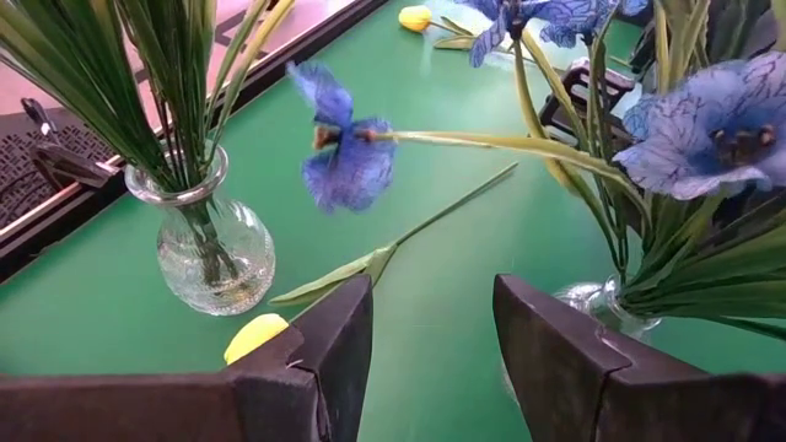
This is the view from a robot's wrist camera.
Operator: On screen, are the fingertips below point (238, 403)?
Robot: nope
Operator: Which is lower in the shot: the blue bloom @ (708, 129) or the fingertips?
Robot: the fingertips
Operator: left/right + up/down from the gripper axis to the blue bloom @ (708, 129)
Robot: right by 8.4 cm and up by 4.2 cm
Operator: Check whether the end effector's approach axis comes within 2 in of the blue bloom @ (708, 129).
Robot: nope
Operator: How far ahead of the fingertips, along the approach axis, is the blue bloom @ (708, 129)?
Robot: 2.5 cm
